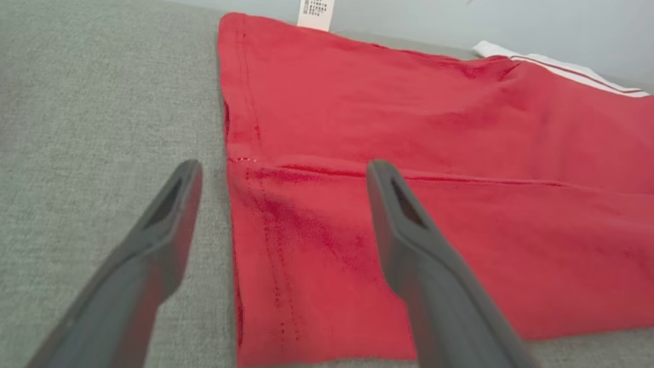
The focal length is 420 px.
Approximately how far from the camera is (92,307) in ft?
0.208

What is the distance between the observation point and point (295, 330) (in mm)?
143

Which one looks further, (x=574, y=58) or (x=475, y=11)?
(x=574, y=58)

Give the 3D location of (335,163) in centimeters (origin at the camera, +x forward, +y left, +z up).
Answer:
(19.5, -0.3, 1.0)

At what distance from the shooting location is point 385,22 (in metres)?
0.512

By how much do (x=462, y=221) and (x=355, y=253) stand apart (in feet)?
0.185

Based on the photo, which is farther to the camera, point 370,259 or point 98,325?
point 370,259

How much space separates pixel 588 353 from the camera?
17.8 centimetres

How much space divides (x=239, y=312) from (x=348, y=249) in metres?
0.047

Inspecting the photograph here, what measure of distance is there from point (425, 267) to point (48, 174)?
14.9 cm

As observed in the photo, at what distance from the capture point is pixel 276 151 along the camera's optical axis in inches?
7.59

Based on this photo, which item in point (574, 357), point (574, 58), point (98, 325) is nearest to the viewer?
point (98, 325)

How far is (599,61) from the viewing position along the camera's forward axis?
2.082 ft

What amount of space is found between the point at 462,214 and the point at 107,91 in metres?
0.178

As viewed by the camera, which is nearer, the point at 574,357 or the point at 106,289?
the point at 106,289

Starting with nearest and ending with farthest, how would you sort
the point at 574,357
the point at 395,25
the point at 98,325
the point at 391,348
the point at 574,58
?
the point at 98,325, the point at 391,348, the point at 574,357, the point at 395,25, the point at 574,58

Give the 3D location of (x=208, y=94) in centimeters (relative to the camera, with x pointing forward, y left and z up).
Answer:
(21.5, 6.4, 4.8)

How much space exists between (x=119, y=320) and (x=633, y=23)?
742 millimetres

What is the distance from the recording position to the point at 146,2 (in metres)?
0.290

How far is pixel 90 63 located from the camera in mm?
206

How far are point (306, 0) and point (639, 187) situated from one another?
0.781 ft

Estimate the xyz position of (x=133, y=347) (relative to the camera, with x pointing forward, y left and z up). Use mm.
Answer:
(67, 31, -26)

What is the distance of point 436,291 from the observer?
74 mm
